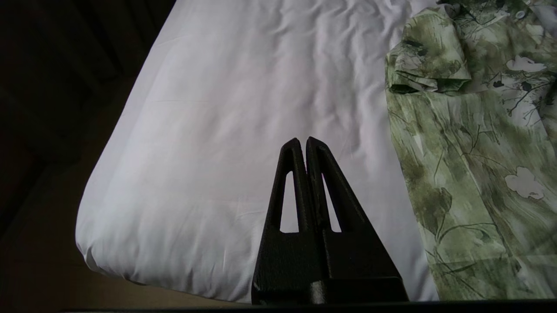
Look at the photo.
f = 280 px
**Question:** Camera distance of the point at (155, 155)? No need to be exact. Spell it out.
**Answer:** thirty-five centimetres

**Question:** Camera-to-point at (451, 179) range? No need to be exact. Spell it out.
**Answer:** thirty-two centimetres

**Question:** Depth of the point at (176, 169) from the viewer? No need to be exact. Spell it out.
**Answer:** thirty-four centimetres

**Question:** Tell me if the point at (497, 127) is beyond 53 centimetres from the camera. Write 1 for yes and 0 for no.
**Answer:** 0

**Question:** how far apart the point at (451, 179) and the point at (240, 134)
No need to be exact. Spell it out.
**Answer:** twenty-six centimetres

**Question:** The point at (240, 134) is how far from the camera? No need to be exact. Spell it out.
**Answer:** thirty-eight centimetres

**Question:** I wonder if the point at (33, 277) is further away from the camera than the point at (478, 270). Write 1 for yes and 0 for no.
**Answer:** 1

